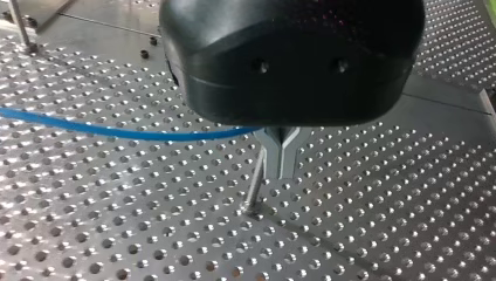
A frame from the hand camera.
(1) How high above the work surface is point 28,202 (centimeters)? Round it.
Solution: 0
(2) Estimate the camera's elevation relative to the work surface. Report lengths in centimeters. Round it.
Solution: 26
